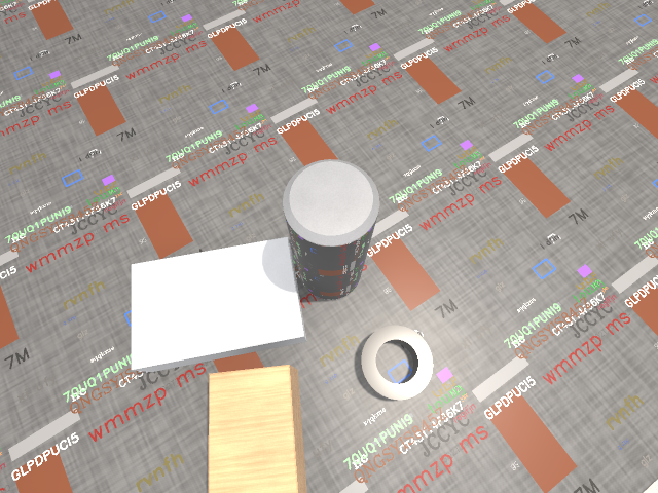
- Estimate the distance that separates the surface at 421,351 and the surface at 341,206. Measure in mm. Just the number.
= 146
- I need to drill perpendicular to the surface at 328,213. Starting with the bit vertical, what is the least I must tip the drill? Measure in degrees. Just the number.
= 0
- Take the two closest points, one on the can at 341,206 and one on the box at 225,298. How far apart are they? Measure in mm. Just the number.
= 3
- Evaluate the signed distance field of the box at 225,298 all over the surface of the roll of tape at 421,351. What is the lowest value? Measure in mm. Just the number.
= 44
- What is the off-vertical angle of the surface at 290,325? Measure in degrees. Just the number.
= 90
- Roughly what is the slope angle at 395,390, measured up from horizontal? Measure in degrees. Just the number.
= 0
